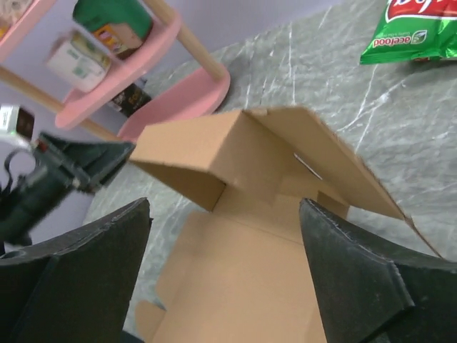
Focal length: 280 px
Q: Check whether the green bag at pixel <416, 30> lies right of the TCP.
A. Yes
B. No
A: A
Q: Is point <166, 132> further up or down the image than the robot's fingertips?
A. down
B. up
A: B
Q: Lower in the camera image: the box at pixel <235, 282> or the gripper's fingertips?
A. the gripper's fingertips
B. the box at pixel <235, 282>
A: B
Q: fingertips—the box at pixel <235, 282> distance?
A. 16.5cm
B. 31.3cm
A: B
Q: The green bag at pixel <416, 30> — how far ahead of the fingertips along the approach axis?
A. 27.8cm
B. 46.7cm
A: A
